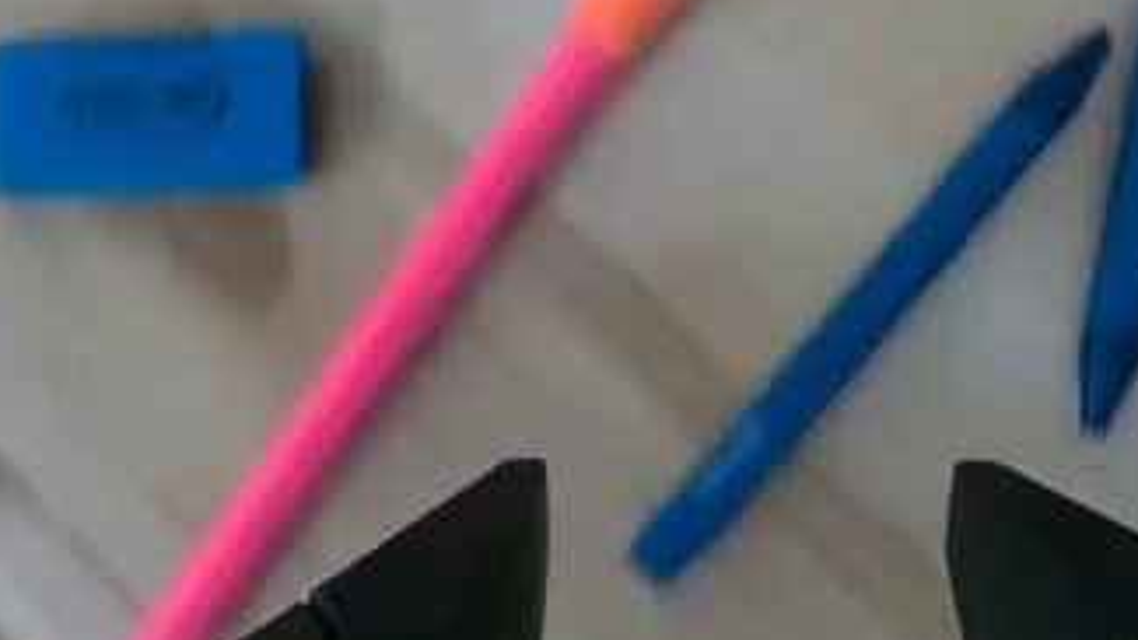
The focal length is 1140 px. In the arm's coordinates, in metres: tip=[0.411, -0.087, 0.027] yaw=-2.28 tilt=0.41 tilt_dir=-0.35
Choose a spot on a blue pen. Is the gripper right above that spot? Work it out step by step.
Blue pen: at (684, 526)
Where the gripper would land: (792, 477)
Gap right in the image ≈ -0.015 m
Gap up in the image ≈ -0.006 m
Image right, in the arm's axes = (cos(yaw), sin(yaw)) = (cos(-2.28), sin(-2.28)) = (-0.651, -0.759)
Image up, in the arm's axes = (-sin(yaw), cos(yaw)) = (0.759, -0.651)
Move = gap right × image right + gap up × image up = -0.015 × (-0.651, -0.759) + (-0.006) × (0.759, -0.651) = (0.005, 0.015) m
Goal = tip + move = (0.411, -0.087) + (0.005, 0.015) = (0.416, -0.072) m
Length of the move = √(0.005² + 0.015²) = 0.016 m
Lined up (within 0.02 m)? 0.016 < 0.02, so yes
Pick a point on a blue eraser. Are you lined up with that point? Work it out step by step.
Blue eraser: at (134, 117)
Where the gripper would land: (792, 477)
Gap right in the image ≈ -0.090 m
Gap up in the image ≈ 0.049 m
Image right, in the arm's axes = (cos(yaw), sin(yaw)) = (cos(-2.28), sin(-2.28)) = (-0.651, -0.759)
Image up, in the arm's axes = (-sin(yaw), cos(yaw)) = (0.759, -0.651)
Move = gap right × image right + gap up × image up = -0.090 × (-0.651, -0.759) + 0.049 × (0.759, -0.651) = (0.096, 0.036) m
Goal = tip + move = (0.411, -0.087) + (0.096, 0.036) = (0.507, -0.051) m
Length of the move = √(0.096² + 0.036²) = 0.103 m
Lined up (within 0.02 m)? 0.103 ≥ 0.02, so no
